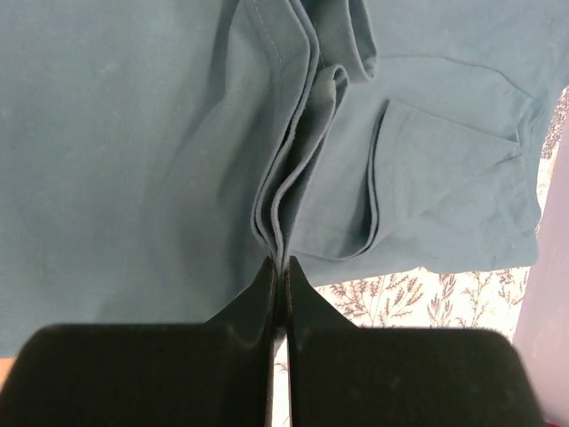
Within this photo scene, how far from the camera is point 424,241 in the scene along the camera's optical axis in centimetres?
29.6

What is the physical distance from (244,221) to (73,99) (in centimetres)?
10.4

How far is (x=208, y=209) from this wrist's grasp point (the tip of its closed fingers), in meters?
0.066

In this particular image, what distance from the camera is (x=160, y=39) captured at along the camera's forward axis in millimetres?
170

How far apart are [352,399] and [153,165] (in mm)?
176

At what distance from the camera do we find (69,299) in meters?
0.183

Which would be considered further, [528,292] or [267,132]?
[528,292]

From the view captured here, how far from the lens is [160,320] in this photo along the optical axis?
0.206 m

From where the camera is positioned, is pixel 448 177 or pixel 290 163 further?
pixel 448 177

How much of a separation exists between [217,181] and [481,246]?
26.6 cm

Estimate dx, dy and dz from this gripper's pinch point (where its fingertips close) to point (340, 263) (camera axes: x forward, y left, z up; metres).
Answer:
(0.124, -0.045, -0.017)

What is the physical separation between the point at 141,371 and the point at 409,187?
27.1cm

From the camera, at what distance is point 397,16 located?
24.7 centimetres

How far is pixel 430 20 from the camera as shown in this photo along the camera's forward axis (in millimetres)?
259

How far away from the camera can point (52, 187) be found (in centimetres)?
16.9

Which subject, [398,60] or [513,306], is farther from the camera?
[513,306]

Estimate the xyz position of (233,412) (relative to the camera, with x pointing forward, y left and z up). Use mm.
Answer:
(44, 6, -25)

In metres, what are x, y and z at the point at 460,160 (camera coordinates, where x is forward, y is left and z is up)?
(0.293, -0.148, 0.048)

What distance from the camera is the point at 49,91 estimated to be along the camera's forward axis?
0.160 m

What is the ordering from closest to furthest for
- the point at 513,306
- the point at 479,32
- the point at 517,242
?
the point at 479,32 → the point at 517,242 → the point at 513,306

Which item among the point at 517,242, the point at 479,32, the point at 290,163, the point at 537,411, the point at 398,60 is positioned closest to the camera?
the point at 537,411

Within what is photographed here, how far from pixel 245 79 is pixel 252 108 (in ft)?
0.045

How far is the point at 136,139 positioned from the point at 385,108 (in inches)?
6.90

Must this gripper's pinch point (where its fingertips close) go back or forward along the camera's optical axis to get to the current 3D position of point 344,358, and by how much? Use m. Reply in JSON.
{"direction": "back", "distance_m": 0.118}

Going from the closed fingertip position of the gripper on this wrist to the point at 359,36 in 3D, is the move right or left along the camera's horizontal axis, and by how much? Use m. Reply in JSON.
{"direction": "right", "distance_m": 0.032}

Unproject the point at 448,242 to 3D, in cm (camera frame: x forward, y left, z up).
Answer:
(30.8, -14.5, -2.2)

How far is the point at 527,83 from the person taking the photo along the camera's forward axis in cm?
32.1
